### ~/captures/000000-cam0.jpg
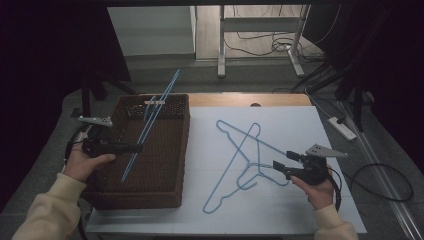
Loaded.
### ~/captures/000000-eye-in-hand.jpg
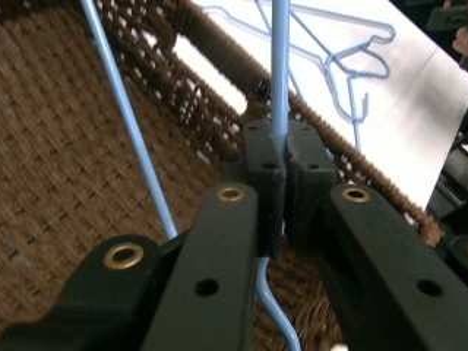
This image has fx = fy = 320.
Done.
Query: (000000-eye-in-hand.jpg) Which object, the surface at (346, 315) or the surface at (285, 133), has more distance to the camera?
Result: The surface at (285, 133) lies farther out.
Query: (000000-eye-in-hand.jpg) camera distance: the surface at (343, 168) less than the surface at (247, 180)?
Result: No.
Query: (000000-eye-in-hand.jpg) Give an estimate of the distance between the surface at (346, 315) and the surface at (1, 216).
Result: Estimated: 9.3 inches.
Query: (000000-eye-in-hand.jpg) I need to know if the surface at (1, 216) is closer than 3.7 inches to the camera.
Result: No.
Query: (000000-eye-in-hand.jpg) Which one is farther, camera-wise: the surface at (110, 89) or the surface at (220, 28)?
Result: The farther one is the surface at (110, 89).
